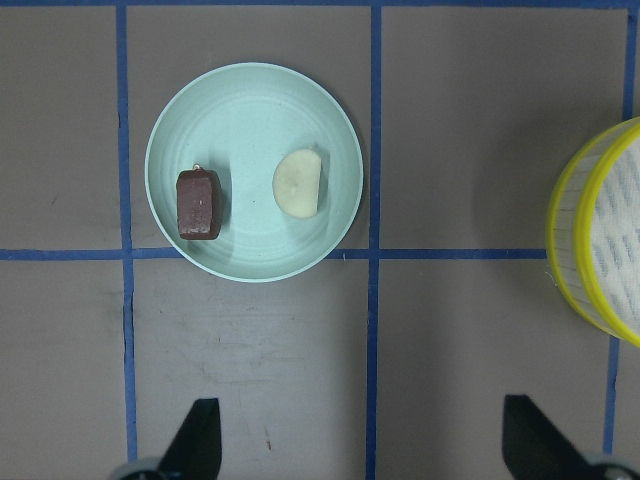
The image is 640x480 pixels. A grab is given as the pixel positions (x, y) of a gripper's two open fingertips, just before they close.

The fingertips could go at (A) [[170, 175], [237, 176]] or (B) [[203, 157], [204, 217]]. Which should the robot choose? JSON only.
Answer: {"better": "A", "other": "finger_hits_object"}

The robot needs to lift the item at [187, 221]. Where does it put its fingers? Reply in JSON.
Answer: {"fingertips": [[174, 202], [235, 202]]}

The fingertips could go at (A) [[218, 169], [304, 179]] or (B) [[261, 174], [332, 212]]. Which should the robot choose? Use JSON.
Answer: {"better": "B", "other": "finger_hits_object"}

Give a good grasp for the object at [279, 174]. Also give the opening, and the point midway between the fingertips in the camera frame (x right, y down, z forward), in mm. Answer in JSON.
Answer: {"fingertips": [[264, 181], [331, 187]], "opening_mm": 64, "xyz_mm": [-25, -52, 439]}

